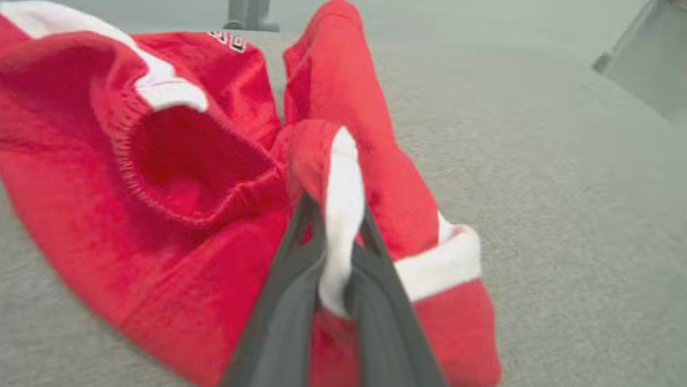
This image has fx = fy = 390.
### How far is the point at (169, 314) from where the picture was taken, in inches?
5.6 in

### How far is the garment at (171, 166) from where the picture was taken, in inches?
6.6 in

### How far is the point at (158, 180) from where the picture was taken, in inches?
6.5 in

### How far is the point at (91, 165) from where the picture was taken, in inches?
6.8 in

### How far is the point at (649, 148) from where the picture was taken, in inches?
13.7 in

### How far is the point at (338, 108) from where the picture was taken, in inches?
6.0 in

